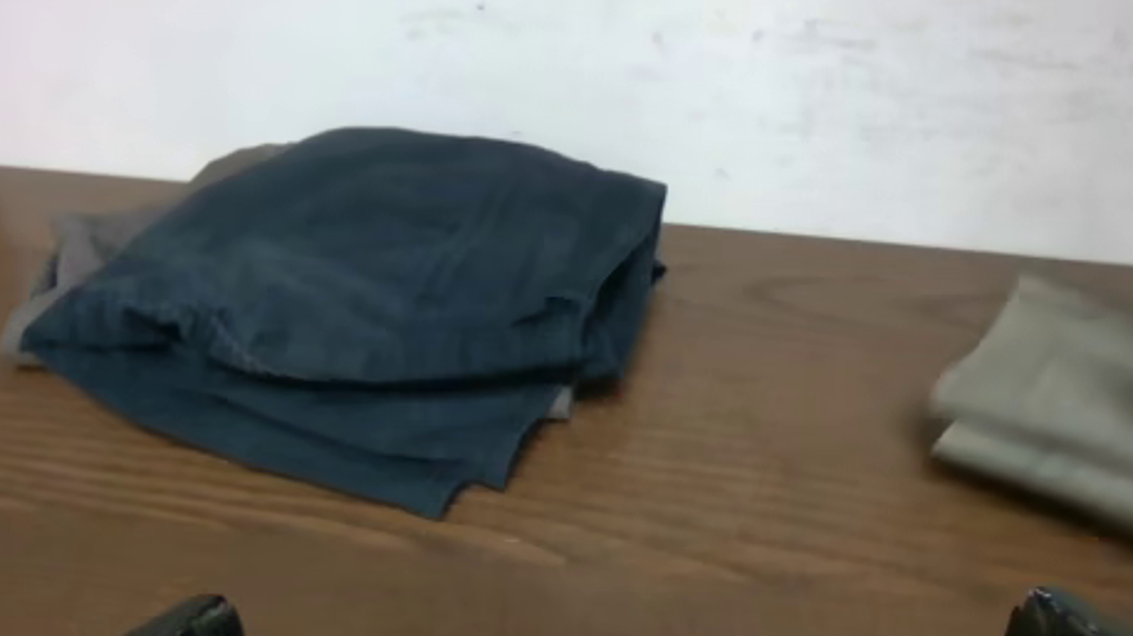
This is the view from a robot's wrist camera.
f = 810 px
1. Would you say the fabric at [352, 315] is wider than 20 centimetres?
yes
